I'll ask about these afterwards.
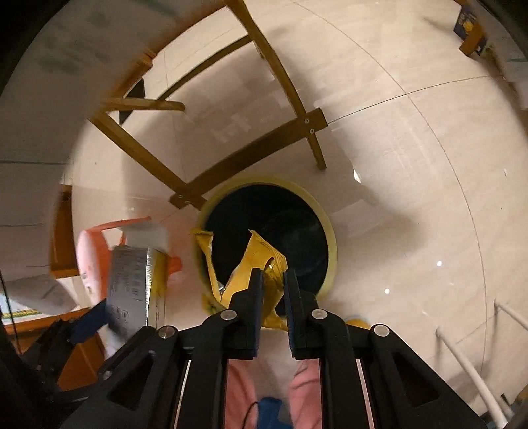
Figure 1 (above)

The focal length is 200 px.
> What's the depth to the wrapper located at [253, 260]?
0.133 metres
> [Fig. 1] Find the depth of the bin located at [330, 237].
0.274 metres
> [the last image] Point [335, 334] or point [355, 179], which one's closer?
point [335, 334]
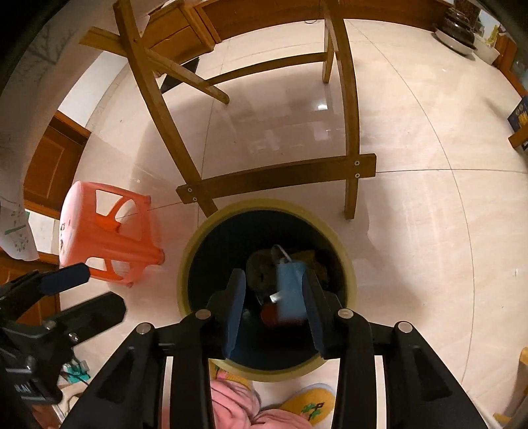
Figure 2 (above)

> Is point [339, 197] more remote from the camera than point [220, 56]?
no
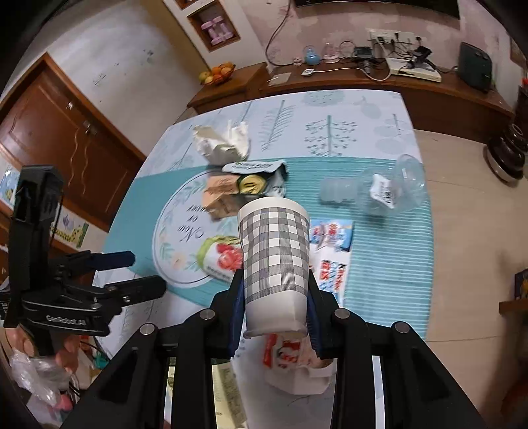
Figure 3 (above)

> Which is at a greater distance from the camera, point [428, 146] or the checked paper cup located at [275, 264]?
point [428, 146]
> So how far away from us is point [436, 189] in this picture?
0.791 metres
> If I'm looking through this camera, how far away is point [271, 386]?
0.165 metres
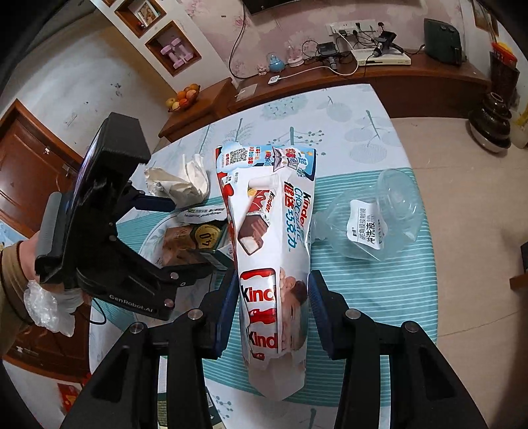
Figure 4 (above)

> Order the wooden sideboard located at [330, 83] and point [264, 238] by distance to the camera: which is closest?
point [264, 238]
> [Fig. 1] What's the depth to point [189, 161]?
0.679 metres
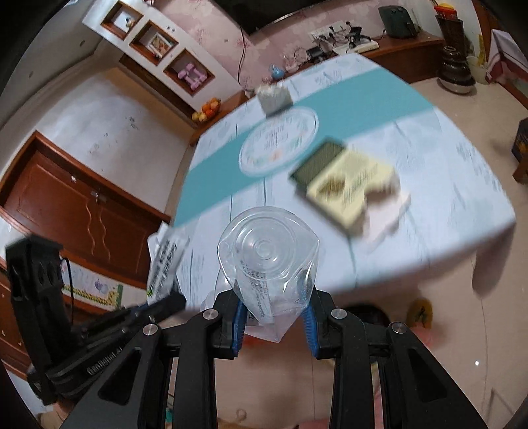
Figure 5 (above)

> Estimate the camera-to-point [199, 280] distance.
0.335 metres
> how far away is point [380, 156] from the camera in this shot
0.235 metres
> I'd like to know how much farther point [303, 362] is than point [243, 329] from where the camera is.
0.685 metres
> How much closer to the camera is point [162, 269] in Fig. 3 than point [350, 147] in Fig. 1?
0.209 metres
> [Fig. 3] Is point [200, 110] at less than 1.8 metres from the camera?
yes
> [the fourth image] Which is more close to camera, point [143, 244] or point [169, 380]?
point [169, 380]
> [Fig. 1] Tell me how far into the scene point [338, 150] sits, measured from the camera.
0.507 metres
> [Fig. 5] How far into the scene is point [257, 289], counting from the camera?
0.088 metres
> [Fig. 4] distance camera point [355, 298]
0.155 metres
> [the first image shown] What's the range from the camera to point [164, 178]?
0.425 metres
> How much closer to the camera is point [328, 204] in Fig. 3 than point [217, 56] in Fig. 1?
0.286 metres
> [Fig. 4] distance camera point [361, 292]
0.155 metres
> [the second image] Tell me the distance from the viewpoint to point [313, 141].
0.529 metres
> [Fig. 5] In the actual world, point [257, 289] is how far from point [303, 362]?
0.909 metres
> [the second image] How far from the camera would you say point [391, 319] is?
0.389 metres
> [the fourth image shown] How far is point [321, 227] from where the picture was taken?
0.173 metres
